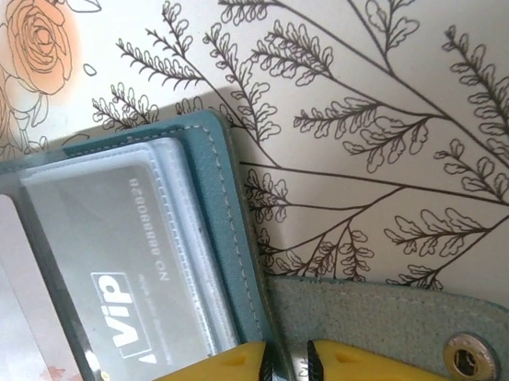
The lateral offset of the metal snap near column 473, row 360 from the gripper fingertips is 35 mm to the right.
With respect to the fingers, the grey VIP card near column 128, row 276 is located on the left.
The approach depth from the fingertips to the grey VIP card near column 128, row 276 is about 12 mm.
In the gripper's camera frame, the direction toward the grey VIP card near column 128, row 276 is up.
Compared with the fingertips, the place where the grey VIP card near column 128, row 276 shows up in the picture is higher.
